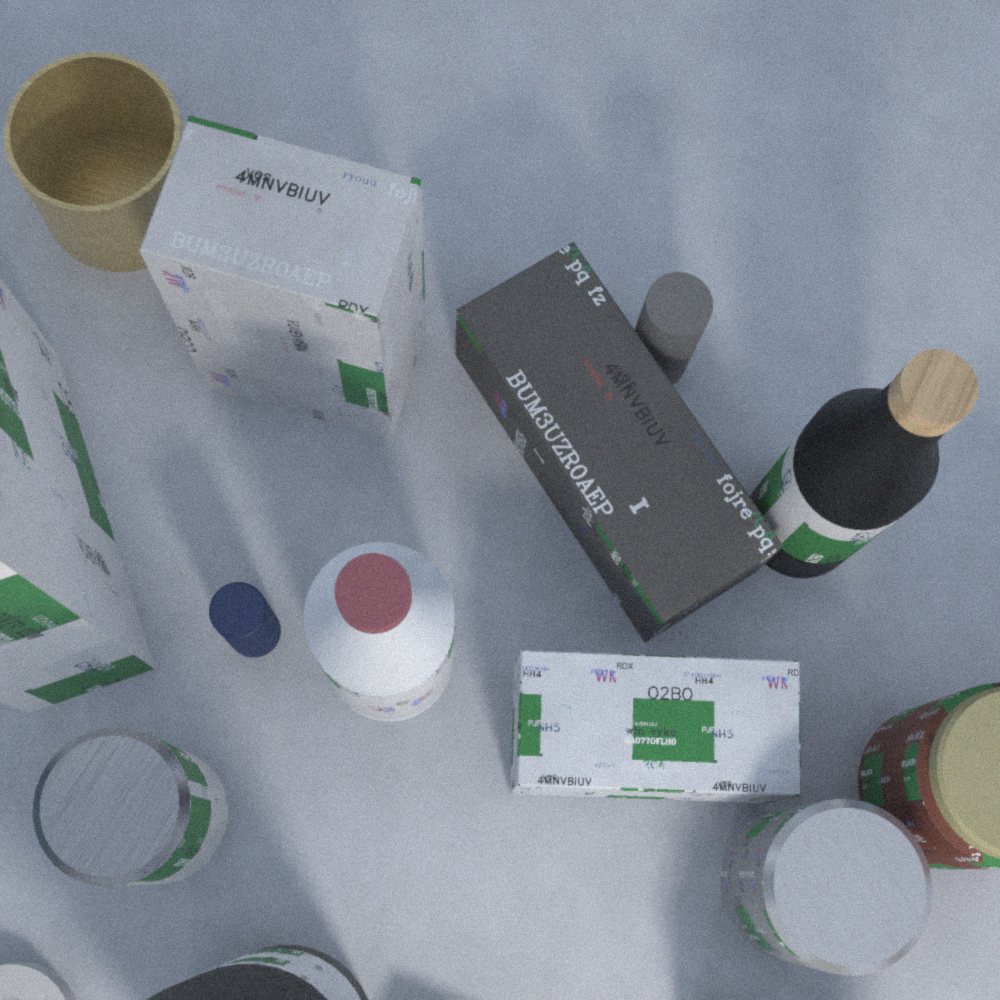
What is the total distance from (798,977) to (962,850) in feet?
0.427

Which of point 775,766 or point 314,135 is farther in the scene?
point 314,135

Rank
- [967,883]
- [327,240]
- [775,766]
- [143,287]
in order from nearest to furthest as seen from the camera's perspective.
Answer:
[327,240], [775,766], [967,883], [143,287]

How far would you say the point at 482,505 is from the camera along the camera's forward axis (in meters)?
0.791

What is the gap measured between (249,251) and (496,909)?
1.128 feet

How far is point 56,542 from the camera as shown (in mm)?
611

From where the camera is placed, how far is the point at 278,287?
621mm

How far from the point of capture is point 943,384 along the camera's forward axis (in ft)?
1.873

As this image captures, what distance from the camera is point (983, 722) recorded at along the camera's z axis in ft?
2.128

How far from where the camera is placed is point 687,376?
2.665ft

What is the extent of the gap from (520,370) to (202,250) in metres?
0.180

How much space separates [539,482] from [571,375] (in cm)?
7.8

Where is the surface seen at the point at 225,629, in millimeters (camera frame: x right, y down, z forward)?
(-129, 61, 704)

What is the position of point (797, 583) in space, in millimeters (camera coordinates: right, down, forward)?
(156, 44, 787)

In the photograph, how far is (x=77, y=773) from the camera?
2.070ft

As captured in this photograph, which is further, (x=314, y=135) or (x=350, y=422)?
(x=314, y=135)

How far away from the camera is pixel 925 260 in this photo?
32.82 inches
